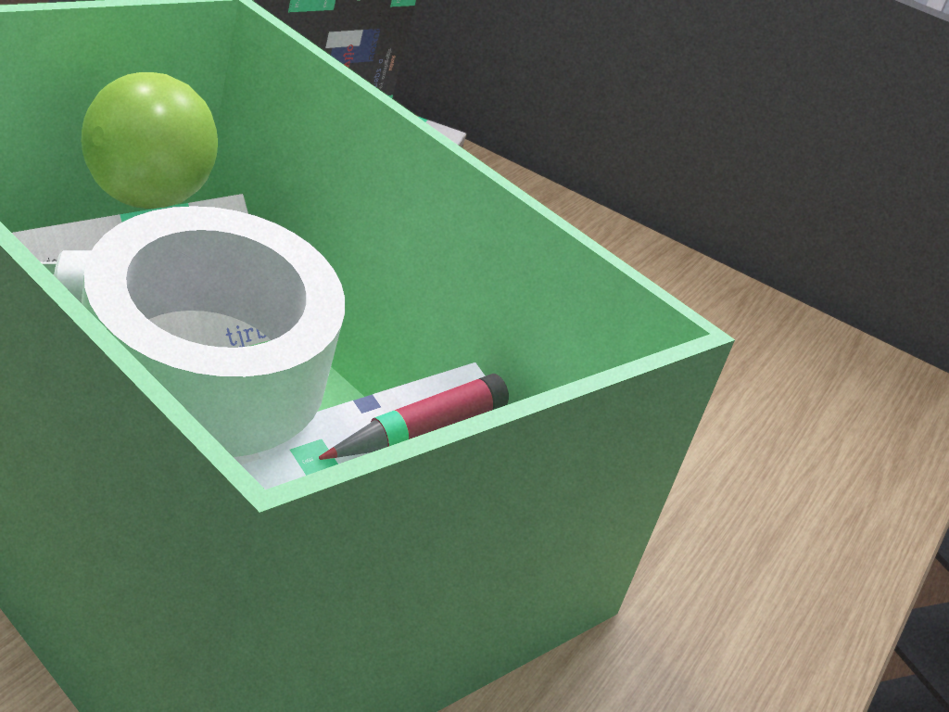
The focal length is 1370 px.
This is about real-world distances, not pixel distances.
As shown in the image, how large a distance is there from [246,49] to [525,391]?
0.273m

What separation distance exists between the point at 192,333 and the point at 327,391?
3.61 inches

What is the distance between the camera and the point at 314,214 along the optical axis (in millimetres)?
790

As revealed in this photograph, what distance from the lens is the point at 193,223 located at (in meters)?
0.610

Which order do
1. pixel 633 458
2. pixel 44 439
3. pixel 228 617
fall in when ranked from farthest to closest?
pixel 633 458 → pixel 44 439 → pixel 228 617

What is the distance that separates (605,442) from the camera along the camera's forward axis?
57.7 centimetres

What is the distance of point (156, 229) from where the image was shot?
0.601m

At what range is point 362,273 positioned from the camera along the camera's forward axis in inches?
30.35

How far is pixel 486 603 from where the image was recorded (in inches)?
23.05

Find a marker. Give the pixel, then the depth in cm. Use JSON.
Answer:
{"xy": [424, 416], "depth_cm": 62.2}

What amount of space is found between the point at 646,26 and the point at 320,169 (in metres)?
0.377

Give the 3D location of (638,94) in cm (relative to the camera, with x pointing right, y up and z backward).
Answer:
(12.8, 20.4, -107.1)

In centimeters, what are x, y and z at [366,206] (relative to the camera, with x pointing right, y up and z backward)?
(-5.9, 8.2, -75.6)

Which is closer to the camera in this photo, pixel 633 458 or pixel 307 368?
pixel 307 368

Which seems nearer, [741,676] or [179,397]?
[179,397]

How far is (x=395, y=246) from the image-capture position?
2.447ft

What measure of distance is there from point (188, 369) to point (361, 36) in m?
0.471

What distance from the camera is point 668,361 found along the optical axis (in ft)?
1.899
